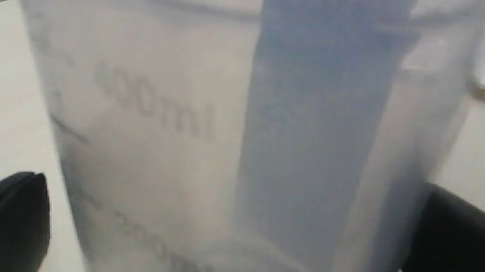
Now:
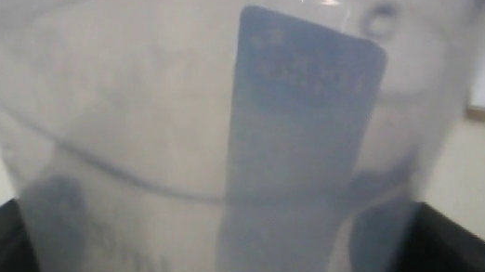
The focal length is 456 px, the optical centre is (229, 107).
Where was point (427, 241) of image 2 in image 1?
on the gripper
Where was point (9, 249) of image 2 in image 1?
on the gripper
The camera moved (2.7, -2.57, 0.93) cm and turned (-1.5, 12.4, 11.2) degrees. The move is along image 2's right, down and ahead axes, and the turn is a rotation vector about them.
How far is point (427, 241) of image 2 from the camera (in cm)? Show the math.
Match in image 1: it moves with the camera, so can't triangulate
Depth ≈ 8.6 cm
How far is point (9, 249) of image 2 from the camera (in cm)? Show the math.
Match in image 1: it moves with the camera, so can't triangulate
Depth ≈ 8.0 cm
